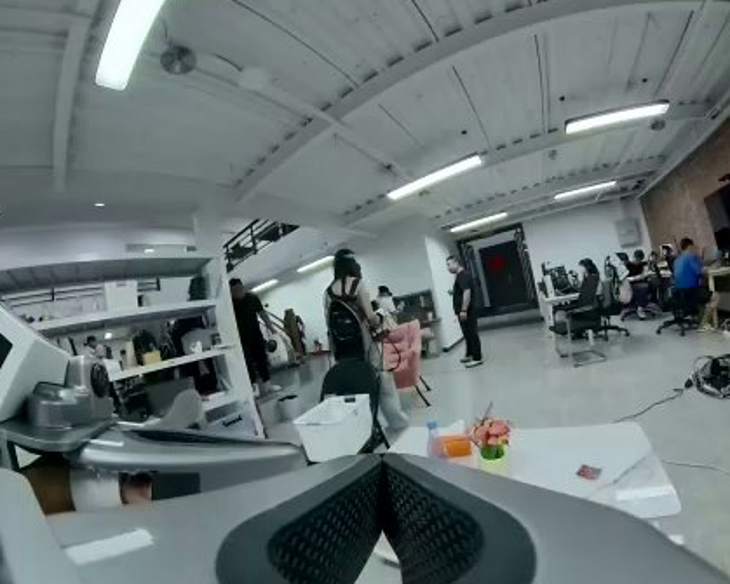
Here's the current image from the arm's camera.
Pixel (385, 241) — depth?

5.47m

Which would the camera see as farther away: pixel (347, 426) or pixel (274, 196)?

pixel (274, 196)

Estimate how far pixel (579, 164) lies from pixel (385, 241) in the physical scene.

3.93m

I need to know which is nearer the camera, pixel (356, 196) or pixel (371, 232).

pixel (356, 196)

Where along the depth axis is pixel (579, 164), counting from the camera?

3.61m

Estimate how far pixel (356, 196) lies from pixel (338, 224) in the physical scene.

0.68m

Is the gap between the camera and pixel (338, 224) smaller than 10m? Return a boolean.

true

